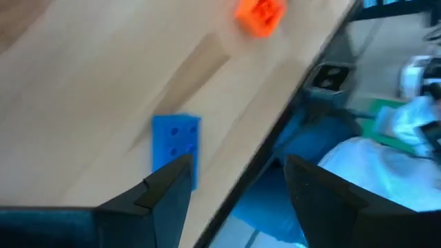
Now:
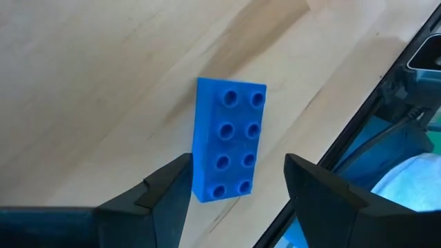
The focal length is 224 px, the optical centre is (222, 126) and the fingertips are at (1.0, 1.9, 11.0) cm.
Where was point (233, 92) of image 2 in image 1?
[176, 128]
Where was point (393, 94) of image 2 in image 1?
[301, 104]
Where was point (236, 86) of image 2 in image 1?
[178, 122]
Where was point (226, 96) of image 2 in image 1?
[171, 131]
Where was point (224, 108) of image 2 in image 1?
[171, 137]
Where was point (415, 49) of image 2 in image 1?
[313, 73]
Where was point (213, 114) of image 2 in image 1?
[165, 141]
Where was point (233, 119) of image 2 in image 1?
[178, 144]
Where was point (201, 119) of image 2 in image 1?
[157, 144]
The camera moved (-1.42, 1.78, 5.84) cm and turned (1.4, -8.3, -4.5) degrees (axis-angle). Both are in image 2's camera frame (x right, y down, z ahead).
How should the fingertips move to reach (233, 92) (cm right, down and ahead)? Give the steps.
Same point in image 1: (176, 128)
Lens distortion: small
Corrected for the turn = (176, 128) rotated by (-1.4, 8.3, 4.5) degrees = (209, 131)
Parallax in y = 131 - 92 = 39 px
Pixels from centre = 131 - 126 = 5 px
Depth = (focal length * move down - pixels from centre * move ahead) / parallax = (224 * 1.78 - 5 * 5.84) / 39 = (398.72 - 29.2) / 39 = 369.52 / 39 = 9.5 cm
Right of the camera = (x - centre x) * depth / focal length = (233 - 222) * 9.5 / 224 = 0.5 cm
Down from the camera = (y - centre y) * depth / focal length = (92 - 126) * 9.5 / 224 = -1.4 cm
Offset = (right, down, depth) - fingertips = (0.5, -1.4, 9.5) - (1.0, 1.9, 11.0) = (-0.5, -3.3, -1.5) cm
If I closed now, would that point be between the fingertips? no
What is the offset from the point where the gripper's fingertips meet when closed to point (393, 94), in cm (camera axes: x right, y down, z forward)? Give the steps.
Same point in image 1: (301, 104)
Lens distortion: small
Corrected for the turn = (301, 104) rotated by (-1.4, 8.3, 4.5) degrees = (341, 116)
Parallax in x = 341 - 393 = -52 px
Pixels from centre = 341 - 222 = 119 px
Depth = (focal length * move right - pixels from centre * move ahead) / parallax = (224 * (-1.42) - 119 * 5.84) / (-52) = (-318.08 - 694.96) / (-52) = -1013.04 / (-52) = 19.5 cm
Right of the camera ≈ 15.1 cm
Down from the camera ≈ -2.8 cm
Offset = (right, down, depth) - fingertips = (15.1, -2.8, 19.5) - (1.0, 1.9, 11.0) = (14.1, -4.7, 8.5) cm
If I closed now, would that point be between the fingertips? no
